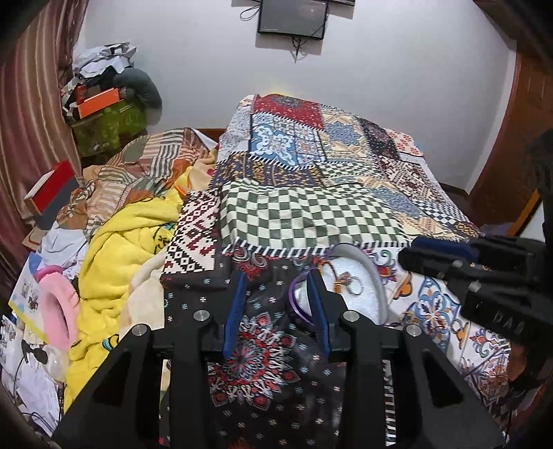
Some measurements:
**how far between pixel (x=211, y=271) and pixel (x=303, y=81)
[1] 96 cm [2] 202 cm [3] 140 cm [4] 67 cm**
3

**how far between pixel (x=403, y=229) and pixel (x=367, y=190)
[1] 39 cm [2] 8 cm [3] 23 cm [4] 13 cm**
4

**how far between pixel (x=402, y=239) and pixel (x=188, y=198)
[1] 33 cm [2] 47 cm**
1

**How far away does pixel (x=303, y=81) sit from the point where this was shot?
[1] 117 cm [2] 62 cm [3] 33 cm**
1

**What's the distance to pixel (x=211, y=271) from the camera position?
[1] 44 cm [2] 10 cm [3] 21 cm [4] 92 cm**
3

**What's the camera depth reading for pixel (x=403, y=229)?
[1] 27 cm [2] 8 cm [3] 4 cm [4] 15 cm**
1

